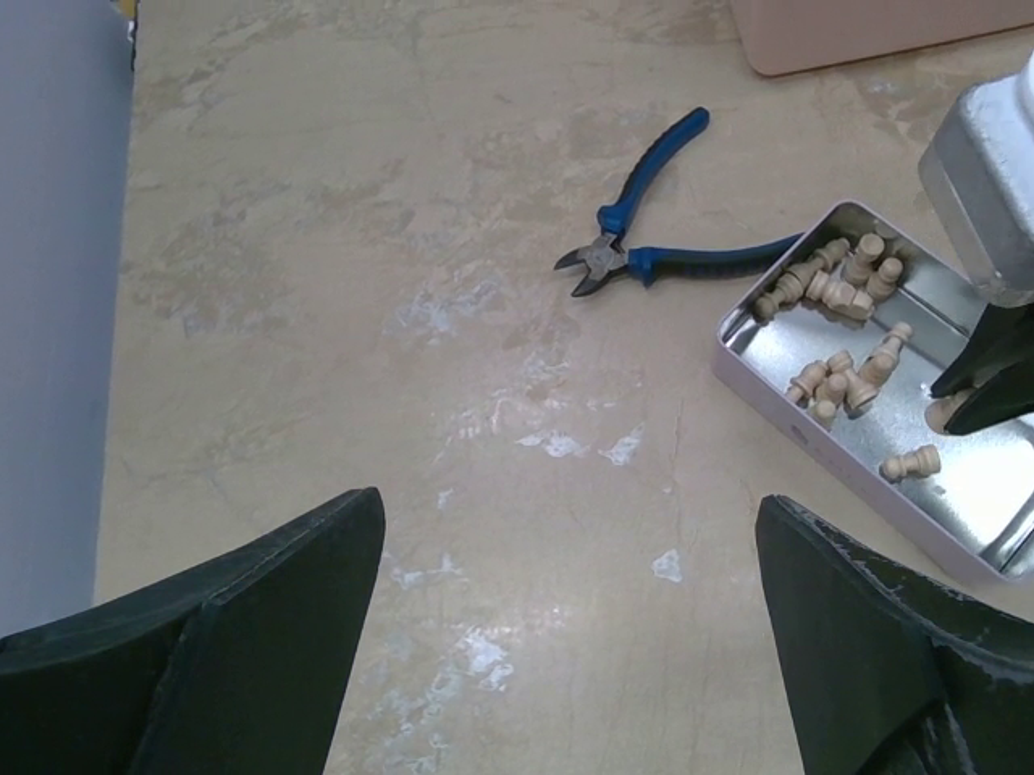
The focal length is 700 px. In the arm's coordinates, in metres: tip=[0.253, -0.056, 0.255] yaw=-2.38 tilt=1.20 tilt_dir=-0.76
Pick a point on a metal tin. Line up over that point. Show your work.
Metal tin: at (991, 512)
Where the gripper would land: (641, 593)
Offset right in the image ≈ 0.187 m
Offset up in the image ≈ 0.040 m
Image right, in the arm's axes = (cos(yaw), sin(yaw)) = (cos(-2.38), sin(-2.38)) = (-0.724, -0.690)
Image up, in the arm's axes = (-sin(yaw), cos(yaw)) = (0.690, -0.724)
Move = offset right × image right + offset up × image up = 0.187 × (-0.724, -0.690) + 0.040 × (0.690, -0.724) = (-0.108, -0.158) m
New position = tip + move = (0.253, -0.056) + (-0.108, -0.158) = (0.145, -0.214) m
Distance to move = √((-0.108)² + (-0.158)²) = 0.191 m
Lined up before the move (within 0.02 m)? 0.191 ≥ 0.02, so no
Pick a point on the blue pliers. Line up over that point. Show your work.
Blue pliers: at (643, 262)
Where the gripper would land: (641, 593)
Offset right in the image ≈ 0.006 m
Offset up in the image ≈ 0.188 m
Image right, in the arm's axes = (cos(yaw), sin(yaw)) = (cos(-2.38), sin(-2.38)) = (-0.724, -0.690)
Image up, in the arm's axes = (-sin(yaw), cos(yaw)) = (0.690, -0.724)
Move = offset right × image right + offset up × image up = 0.006 × (-0.724, -0.690) + 0.188 × (0.690, -0.724) = (0.125, -0.140) m
New position = tip + move = (0.253, -0.056) + (0.125, -0.140) = (0.378, -0.196) m
Distance to move = √(0.125² + (-0.140)²) = 0.188 m
Lined up before the move (within 0.02 m)? 0.188 ≥ 0.02, so no
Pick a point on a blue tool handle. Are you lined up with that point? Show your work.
Blue tool handle: at (616, 213)
Where the gripper would land: (641, 593)
Offset right in the image ≈ -0.010 m
Offset up in the image ≈ 0.222 m
Image right, in the arm's axes = (cos(yaw), sin(yaw)) = (cos(-2.38), sin(-2.38)) = (-0.724, -0.690)
Image up, in the arm's axes = (-sin(yaw), cos(yaw)) = (0.690, -0.724)
Move = offset right × image right + offset up × image up = -0.010 × (-0.724, -0.690) + 0.222 × (0.690, -0.724) = (0.160, -0.154) m
New position = tip + move = (0.253, -0.056) + (0.160, -0.154) = (0.413, -0.210) m
Distance to move = √(0.160² + (-0.154)²) = 0.222 m
Lined up (within 0.02 m)? 0.222 ≥ 0.02, so no
